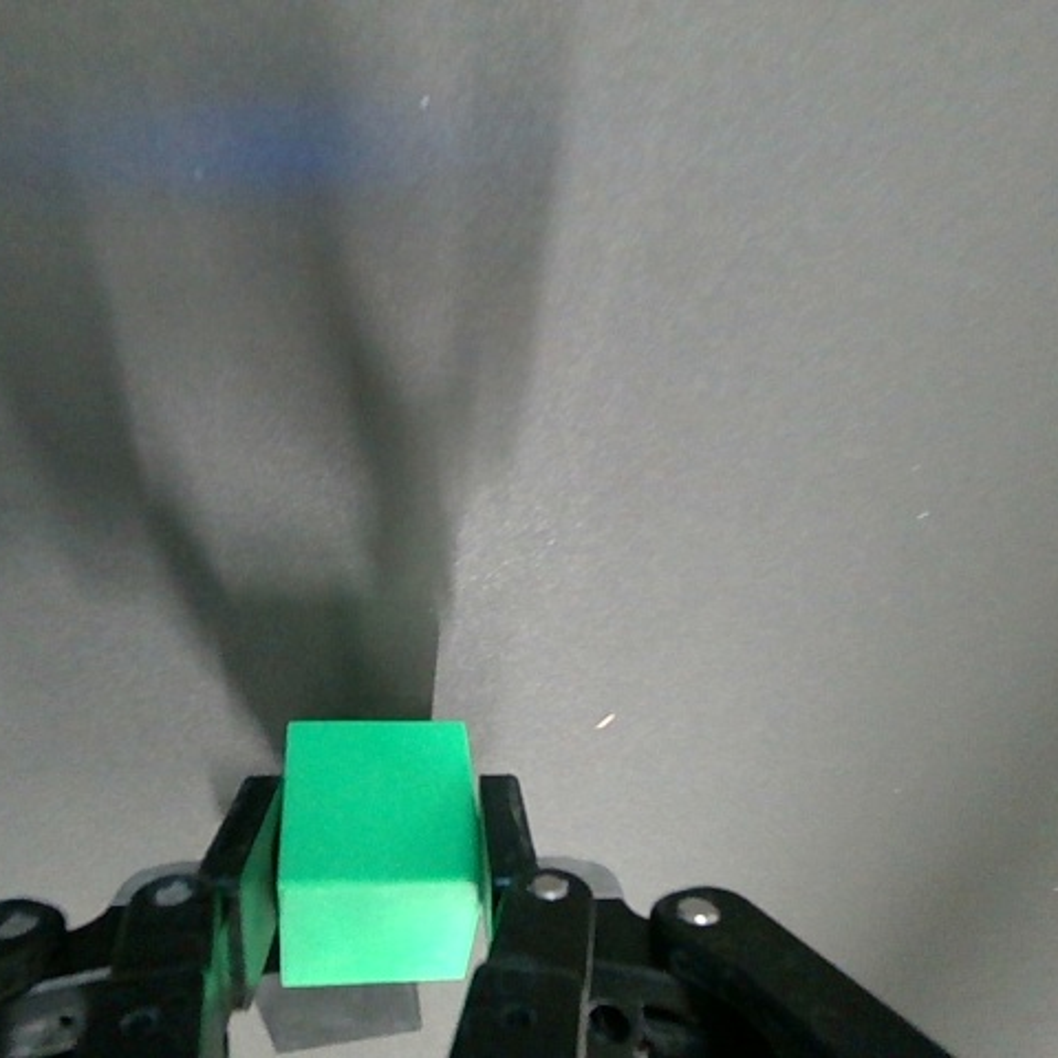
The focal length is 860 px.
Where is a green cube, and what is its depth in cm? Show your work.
Pixel: (378, 849)
Opposite edges: (381, 721), (381, 981)
Span in pixels = 981 - 721 = 260 px
True span ≈ 4.5 cm
Depth = focal length · true span / span in pixels = 860 · 4.5 / 260 = 14.9 cm
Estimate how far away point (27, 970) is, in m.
0.104
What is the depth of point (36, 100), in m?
0.113
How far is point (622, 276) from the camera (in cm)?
13.7
